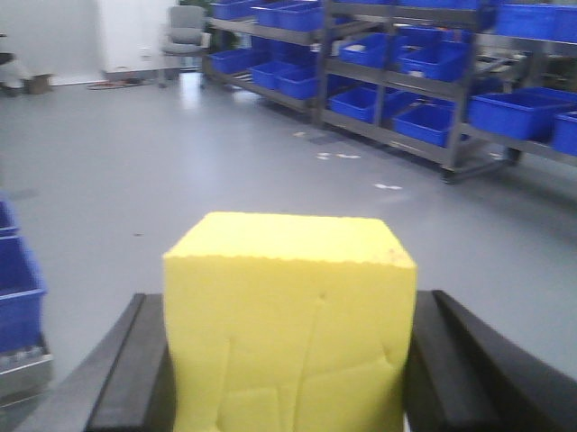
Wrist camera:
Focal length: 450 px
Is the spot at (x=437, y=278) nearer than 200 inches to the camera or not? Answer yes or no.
Yes.
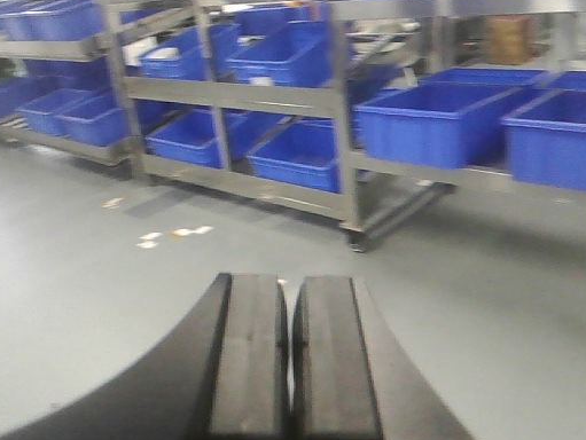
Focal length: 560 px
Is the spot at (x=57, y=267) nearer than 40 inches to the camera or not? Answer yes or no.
No.
